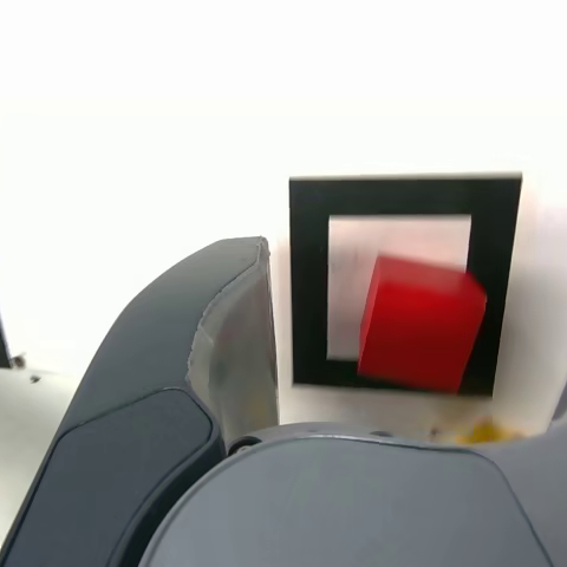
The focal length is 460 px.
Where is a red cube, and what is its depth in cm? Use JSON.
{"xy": [424, 307], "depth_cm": 17.5}
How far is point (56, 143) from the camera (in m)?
0.225
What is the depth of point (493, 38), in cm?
17.7
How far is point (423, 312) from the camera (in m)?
0.175
